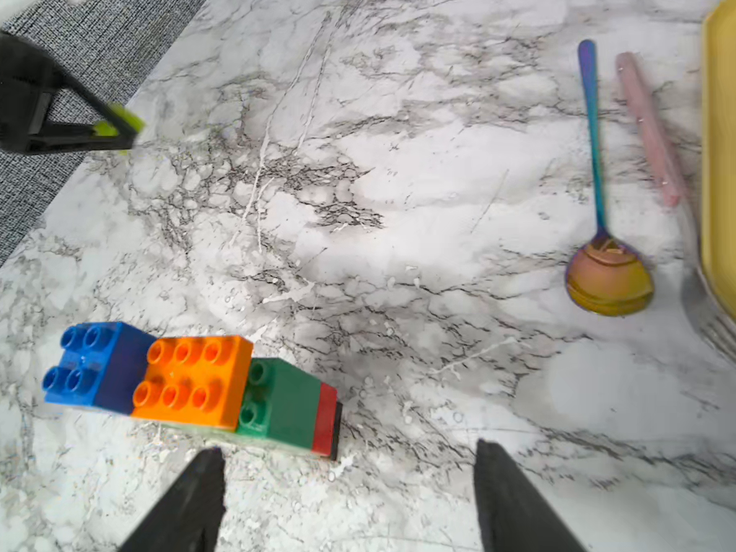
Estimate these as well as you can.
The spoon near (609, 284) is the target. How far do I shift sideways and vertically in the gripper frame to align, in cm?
Go 13.4 cm right and 2.7 cm down.
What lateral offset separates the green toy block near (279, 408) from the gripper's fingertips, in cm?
That's 3.0 cm left.
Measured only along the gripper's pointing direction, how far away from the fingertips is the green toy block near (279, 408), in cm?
7.1 cm or so.
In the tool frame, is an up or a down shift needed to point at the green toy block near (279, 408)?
The gripper should go down.
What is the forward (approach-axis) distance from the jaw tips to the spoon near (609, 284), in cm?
Around 12.0 cm forward.
